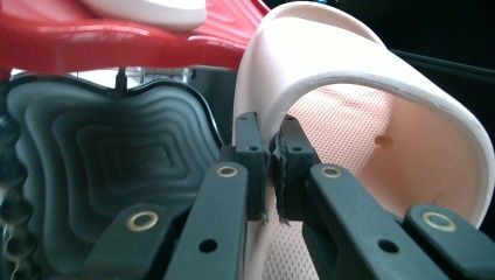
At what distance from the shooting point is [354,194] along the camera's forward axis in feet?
0.218

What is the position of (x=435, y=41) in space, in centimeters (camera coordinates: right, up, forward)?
(72.7, 38.2, 96.9)

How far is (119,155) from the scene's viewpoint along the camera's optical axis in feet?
1.035

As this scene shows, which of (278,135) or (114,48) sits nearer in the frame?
(278,135)

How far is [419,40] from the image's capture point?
100.5 cm

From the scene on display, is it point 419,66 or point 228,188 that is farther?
point 419,66

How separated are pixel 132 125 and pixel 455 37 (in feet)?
3.773

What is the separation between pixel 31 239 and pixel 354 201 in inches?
8.00

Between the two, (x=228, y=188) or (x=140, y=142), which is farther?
(x=140, y=142)

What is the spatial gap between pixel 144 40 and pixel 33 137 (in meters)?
0.228

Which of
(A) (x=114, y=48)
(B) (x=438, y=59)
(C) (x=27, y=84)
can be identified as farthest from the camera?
(B) (x=438, y=59)

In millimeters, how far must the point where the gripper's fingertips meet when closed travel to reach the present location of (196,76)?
428

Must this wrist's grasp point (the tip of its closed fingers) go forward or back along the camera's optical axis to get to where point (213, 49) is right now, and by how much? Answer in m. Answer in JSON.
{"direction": "forward", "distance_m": 0.088}

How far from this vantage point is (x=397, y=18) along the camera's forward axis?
1.041 metres

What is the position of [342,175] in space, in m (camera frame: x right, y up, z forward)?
(0.028, -0.011, 0.075)

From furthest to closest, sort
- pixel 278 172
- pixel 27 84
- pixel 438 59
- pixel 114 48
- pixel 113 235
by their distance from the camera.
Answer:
1. pixel 438 59
2. pixel 27 84
3. pixel 114 48
4. pixel 278 172
5. pixel 113 235

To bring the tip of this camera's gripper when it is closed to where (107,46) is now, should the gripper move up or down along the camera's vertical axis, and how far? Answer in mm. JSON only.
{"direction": "up", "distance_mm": 44}

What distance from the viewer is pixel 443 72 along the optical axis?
0.967m

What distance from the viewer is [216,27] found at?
0.220 meters

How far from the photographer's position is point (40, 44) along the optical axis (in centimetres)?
11.4

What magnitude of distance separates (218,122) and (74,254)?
284 mm

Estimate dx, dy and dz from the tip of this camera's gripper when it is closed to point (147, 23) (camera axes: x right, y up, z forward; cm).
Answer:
(-6.6, 6.6, 4.6)

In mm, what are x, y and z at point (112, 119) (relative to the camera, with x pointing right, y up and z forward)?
(-182, 28, 341)

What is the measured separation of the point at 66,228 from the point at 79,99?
0.173 m

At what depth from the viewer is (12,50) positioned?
0.114 meters

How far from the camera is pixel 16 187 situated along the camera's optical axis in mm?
146

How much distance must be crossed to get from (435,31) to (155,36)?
46.52 inches
